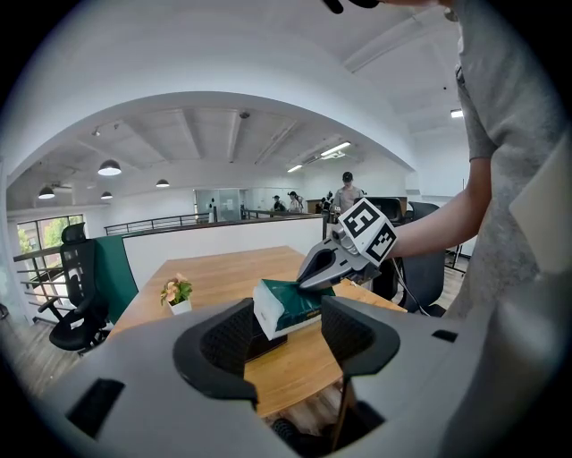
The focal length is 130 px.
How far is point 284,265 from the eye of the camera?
2.654 ft

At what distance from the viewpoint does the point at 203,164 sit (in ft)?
15.121

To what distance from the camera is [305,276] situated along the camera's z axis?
9.73 inches

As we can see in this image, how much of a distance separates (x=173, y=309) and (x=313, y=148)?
17.644 ft

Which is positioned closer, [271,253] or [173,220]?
[271,253]

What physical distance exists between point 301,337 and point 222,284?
437mm

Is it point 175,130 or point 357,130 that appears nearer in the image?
point 357,130

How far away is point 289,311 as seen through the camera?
0.584ft

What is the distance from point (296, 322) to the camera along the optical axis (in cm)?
18.2

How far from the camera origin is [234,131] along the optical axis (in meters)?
3.158

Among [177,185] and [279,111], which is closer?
[279,111]

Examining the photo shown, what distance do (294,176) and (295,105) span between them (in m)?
4.403

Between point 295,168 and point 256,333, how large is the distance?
5751mm

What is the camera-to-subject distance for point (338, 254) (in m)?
0.234

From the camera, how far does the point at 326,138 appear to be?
3.718m

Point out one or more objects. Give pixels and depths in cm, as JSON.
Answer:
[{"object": "pack", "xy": [283, 304], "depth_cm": 18.4}]

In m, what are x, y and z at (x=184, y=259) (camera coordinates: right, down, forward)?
(-0.751, 0.223, 0.849)

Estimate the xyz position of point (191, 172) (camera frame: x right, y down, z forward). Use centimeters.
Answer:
(-374.5, -227.9, 448.5)
